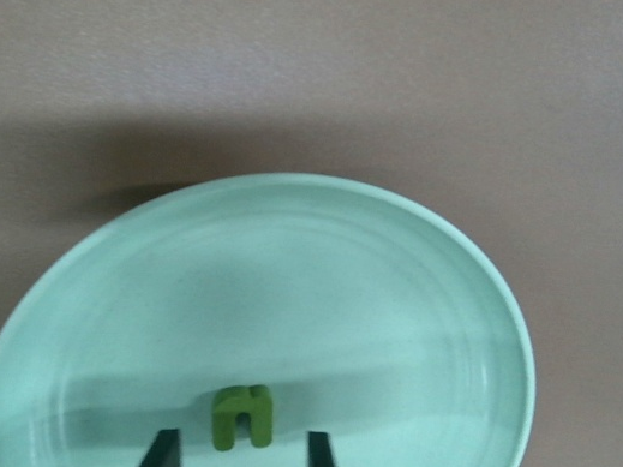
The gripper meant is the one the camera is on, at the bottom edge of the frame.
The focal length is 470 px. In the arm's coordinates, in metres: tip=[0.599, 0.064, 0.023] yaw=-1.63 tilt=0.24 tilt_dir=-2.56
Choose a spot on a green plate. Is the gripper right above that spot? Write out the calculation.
Green plate: pixel (323, 289)
Going straight down, the gripper lands at: (243, 441)
Gap right in the image ≈ 0.031 m
Gap up in the image ≈ 0.055 m
Image right, in the arm's axes = (cos(yaw), sin(yaw)) = (cos(-1.63), sin(-1.63)) = (-0.059, -0.998)
Image up, in the arm's axes = (-sin(yaw), cos(yaw)) = (0.998, -0.059)
Move = gap right * image right + gap up * image up = 0.031 * (-0.059, -0.998) + 0.055 * (0.998, -0.059) = (0.053, -0.034) m
Goal = tip + move = (0.599, 0.064) + (0.053, -0.034) = (0.652, 0.030) m
Length of the move = sqrt(0.053^2 + (-0.034)^2) = 0.063 m
Lined up (within 0.02 m)? 0.063 >= 0.02, so no
